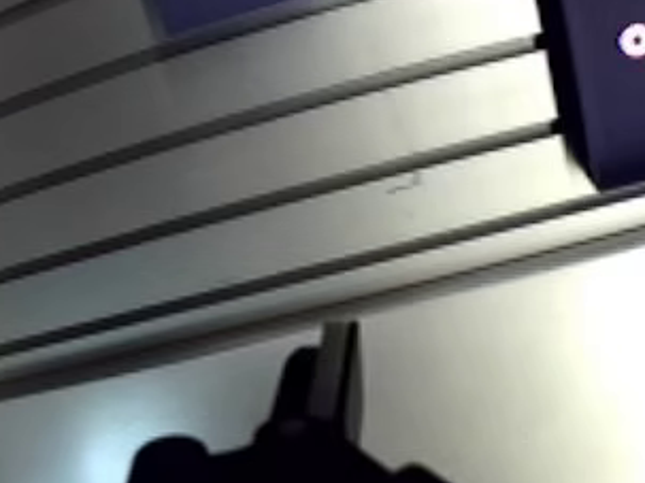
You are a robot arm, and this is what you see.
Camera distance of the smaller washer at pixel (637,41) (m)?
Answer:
0.41 m
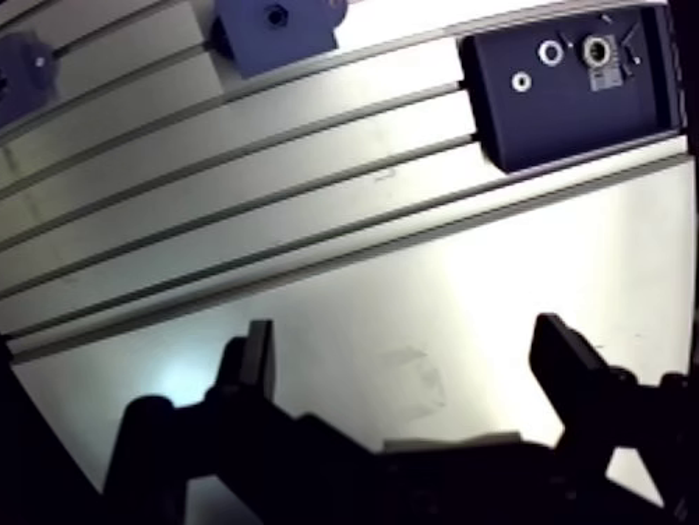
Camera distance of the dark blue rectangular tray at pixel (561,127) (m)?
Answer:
0.47 m
